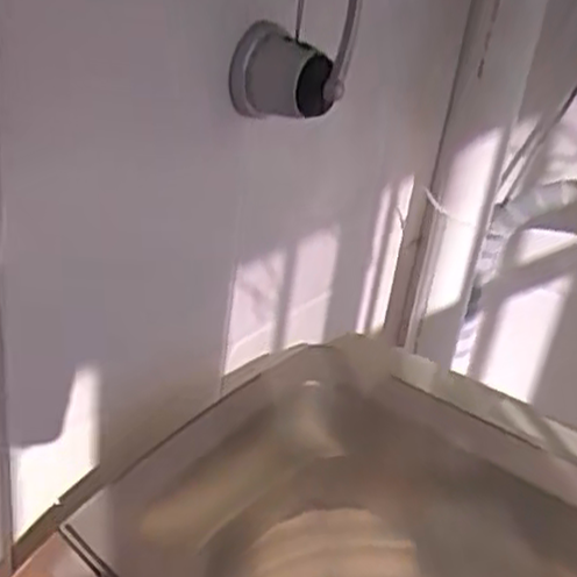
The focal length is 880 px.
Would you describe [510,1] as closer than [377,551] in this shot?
No

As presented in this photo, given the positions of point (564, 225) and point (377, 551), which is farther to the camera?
point (564, 225)

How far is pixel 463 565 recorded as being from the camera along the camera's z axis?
0.82 metres

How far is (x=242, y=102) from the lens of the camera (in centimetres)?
80.8

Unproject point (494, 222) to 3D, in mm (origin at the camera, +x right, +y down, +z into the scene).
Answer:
(273, -86, 1163)

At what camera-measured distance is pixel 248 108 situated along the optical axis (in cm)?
82.1

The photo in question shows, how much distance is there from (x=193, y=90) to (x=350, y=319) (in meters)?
0.50

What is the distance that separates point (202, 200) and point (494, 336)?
598mm

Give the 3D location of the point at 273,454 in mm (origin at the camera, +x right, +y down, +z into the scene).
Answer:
(-14, 157, 825)

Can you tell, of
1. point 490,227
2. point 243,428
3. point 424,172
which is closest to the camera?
point 243,428

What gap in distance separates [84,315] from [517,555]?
561 mm

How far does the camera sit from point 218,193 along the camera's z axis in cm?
87.6

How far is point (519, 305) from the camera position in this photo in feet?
4.17

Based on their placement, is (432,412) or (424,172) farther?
(424,172)

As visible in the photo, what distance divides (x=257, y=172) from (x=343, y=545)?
38.2cm

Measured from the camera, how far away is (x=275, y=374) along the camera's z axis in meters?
0.85

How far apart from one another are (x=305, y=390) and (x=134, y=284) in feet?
0.85

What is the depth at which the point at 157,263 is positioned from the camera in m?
0.97

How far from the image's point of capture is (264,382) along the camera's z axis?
2.755 feet

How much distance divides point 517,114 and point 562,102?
5.9cm

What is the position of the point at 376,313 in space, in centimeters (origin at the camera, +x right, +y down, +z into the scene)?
(12.9, 3.7, 128.5)

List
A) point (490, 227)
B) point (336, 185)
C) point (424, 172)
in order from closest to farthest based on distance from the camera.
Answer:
1. point (336, 185)
2. point (490, 227)
3. point (424, 172)

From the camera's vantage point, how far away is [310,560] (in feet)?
2.82
